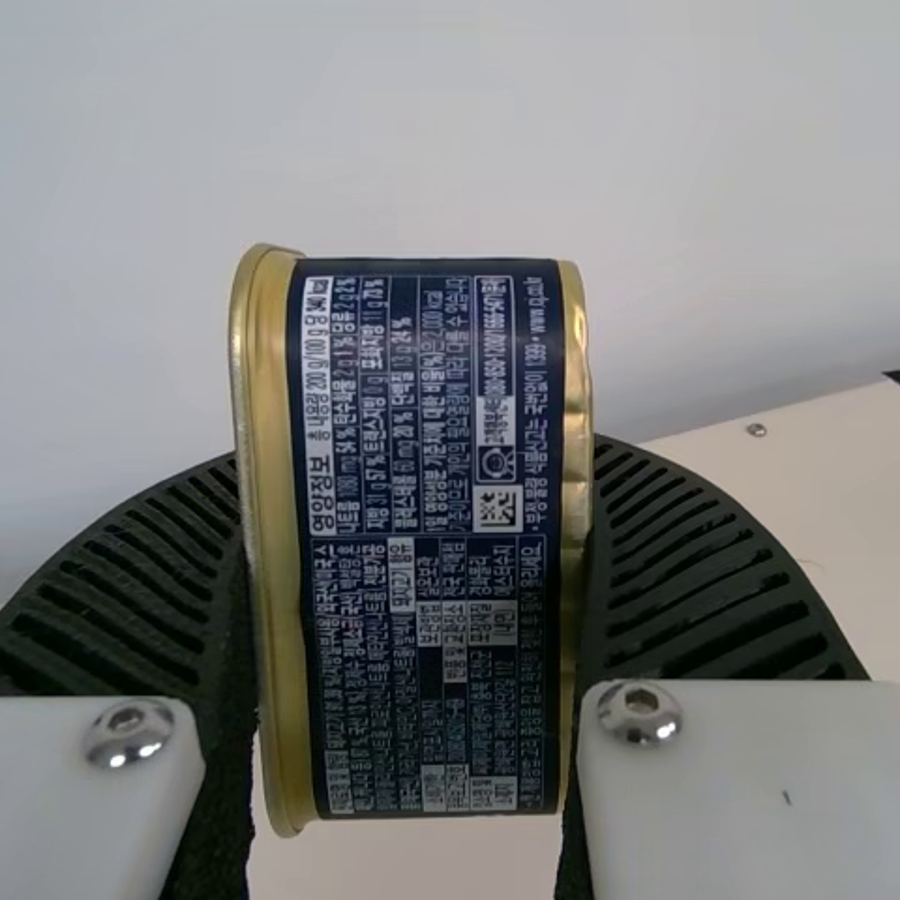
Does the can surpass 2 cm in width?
Yes.
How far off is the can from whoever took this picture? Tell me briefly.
Roughly 10.0 cm from the viewpoint.
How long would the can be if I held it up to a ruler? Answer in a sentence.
I'd put the can at 8.1 cm.
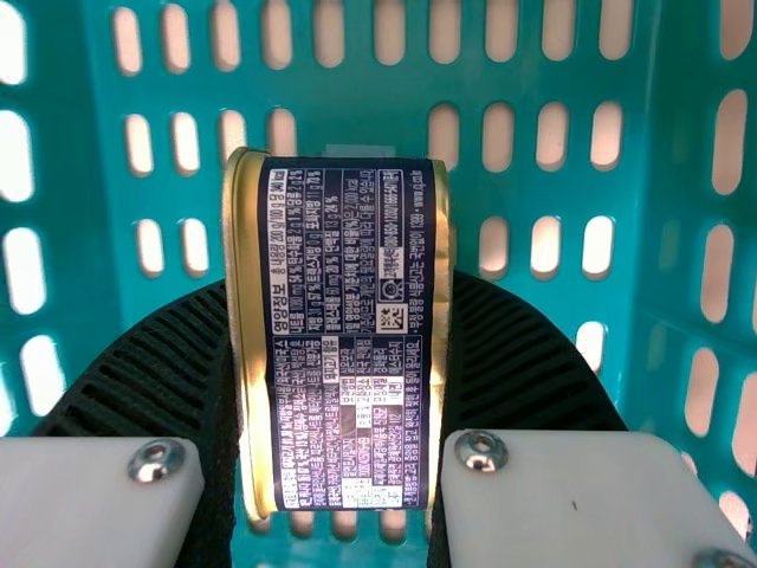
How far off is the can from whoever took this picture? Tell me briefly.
Roughly 10.4 cm from the viewpoint.
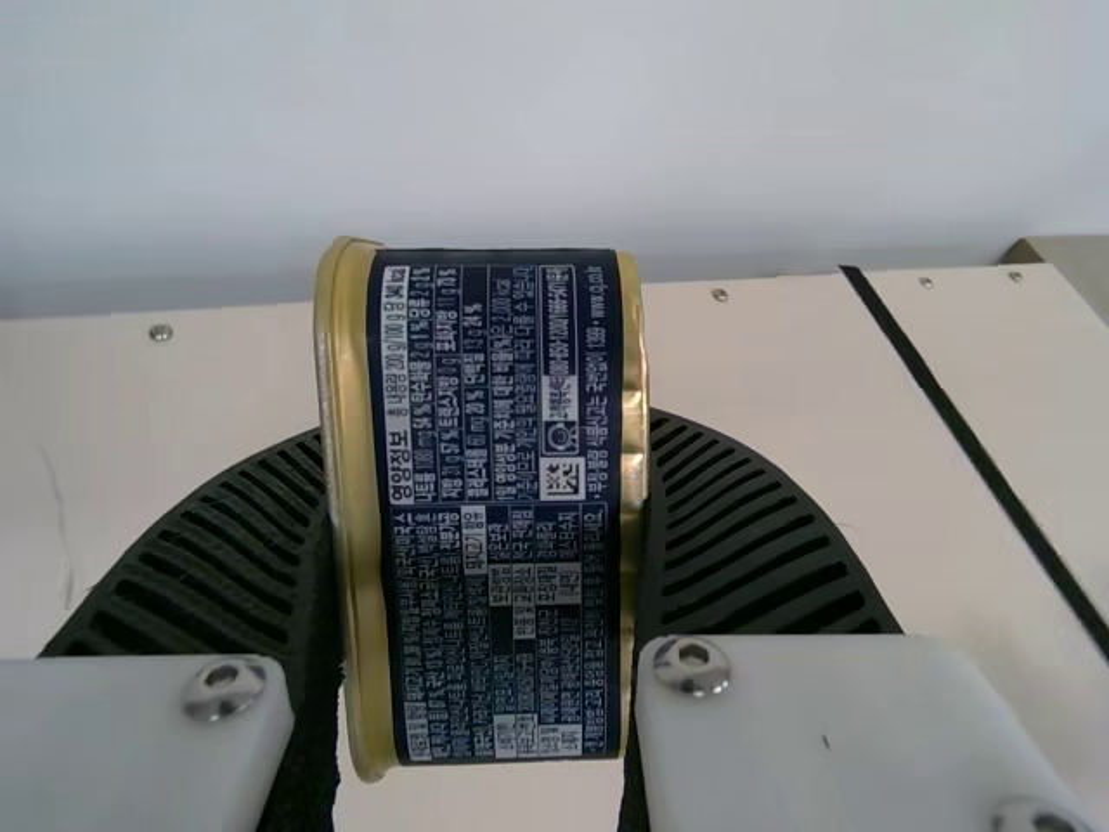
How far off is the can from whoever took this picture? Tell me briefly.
Roughly 10.0 cm from the viewpoint.
